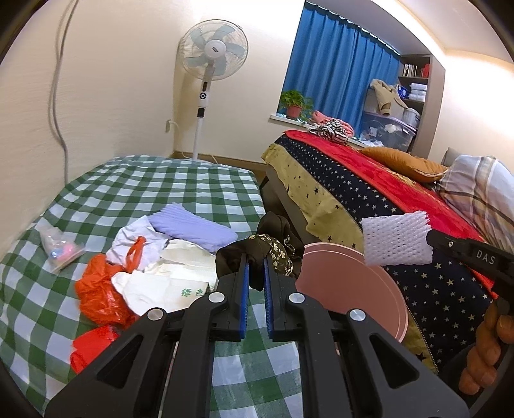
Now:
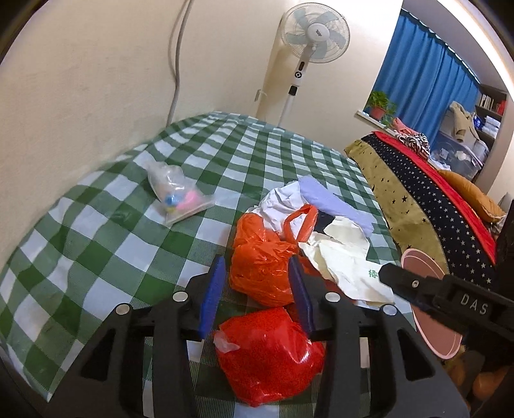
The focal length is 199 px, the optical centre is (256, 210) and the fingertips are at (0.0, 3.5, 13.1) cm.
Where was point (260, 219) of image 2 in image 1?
[103, 258]
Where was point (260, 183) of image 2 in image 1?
[125, 223]
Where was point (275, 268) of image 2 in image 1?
[95, 294]
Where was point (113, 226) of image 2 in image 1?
[25, 279]
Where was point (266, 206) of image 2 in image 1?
[115, 245]
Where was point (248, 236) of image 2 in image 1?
[91, 273]
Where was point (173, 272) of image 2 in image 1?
[58, 305]
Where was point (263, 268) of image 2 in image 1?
[88, 295]
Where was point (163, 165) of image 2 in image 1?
[49, 227]
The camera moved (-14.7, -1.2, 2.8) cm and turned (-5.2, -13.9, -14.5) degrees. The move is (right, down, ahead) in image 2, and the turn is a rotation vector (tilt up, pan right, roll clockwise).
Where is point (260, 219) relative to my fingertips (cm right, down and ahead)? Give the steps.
In image 1: (103, 258)
Lens distortion: too large to triangulate
Depth ≈ 19.5 cm
Right of the camera = (x - centre x) * depth / focal length = (260 - 256) * 19.5 / 199 = 0.4 cm
Down from the camera = (y - centre y) * depth / focal length = (219 - 210) * 19.5 / 199 = 0.9 cm
Offset = (right, down, depth) - fingertips = (0.4, 0.9, 19.5) - (0.0, 3.5, 13.1) = (0.4, -2.6, 6.4) cm
Would closing now pinch that exact spot? no
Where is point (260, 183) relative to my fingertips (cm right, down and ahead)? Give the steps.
In image 1: (125, 223)
Lens distortion: too large to triangulate
Depth ≈ 29.5 cm
Right of the camera = (x - centre x) * depth / focal length = (260 - 256) * 29.5 / 199 = 0.6 cm
Down from the camera = (y - centre y) * depth / focal length = (183 - 210) * 29.5 / 199 = -4.0 cm
Offset = (right, down, depth) - fingertips = (0.6, -4.0, 29.5) - (0.0, 3.5, 13.1) = (0.6, -7.5, 16.4) cm
Would closing now pinch that exact spot? no
